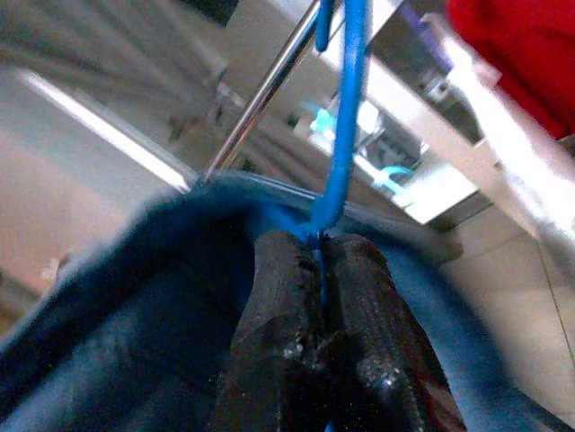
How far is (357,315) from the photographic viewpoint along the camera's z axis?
6.3 centimetres

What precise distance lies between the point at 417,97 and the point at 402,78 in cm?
5.2

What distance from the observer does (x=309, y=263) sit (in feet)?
0.239

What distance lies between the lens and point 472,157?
2.607ft

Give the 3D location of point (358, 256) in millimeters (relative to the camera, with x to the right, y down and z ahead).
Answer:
(15, 10, 76)

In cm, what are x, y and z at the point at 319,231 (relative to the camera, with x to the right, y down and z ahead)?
(0.8, 0.5, 9.3)

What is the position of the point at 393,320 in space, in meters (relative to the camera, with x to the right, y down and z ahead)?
(0.018, 0.019, 0.061)

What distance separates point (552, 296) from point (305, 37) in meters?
0.971

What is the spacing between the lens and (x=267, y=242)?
83mm

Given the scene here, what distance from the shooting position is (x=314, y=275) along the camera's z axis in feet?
0.230

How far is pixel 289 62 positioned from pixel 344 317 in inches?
12.87

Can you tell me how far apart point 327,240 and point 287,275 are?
23mm

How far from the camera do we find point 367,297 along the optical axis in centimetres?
6.5

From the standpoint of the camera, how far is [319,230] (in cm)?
9.3

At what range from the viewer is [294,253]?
0.248 feet

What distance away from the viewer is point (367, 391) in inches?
2.19
